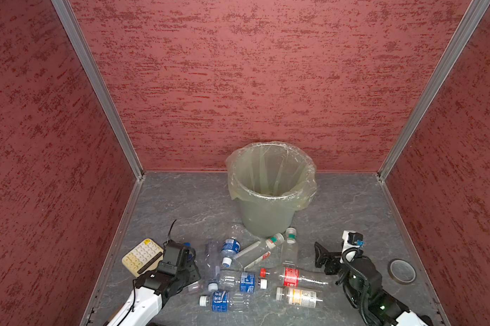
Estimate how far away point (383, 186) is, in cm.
124.8
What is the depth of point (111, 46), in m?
0.838
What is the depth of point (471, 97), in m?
0.776
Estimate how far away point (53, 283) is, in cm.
73.3
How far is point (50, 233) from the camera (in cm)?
72.9
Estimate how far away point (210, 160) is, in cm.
121.5
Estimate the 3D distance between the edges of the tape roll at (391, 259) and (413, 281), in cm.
9.7
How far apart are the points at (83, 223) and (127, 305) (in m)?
0.480
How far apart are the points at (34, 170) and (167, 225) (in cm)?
48.8
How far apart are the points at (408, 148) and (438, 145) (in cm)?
18.1
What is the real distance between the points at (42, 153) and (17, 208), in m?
0.164
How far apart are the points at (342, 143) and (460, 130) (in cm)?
41.3
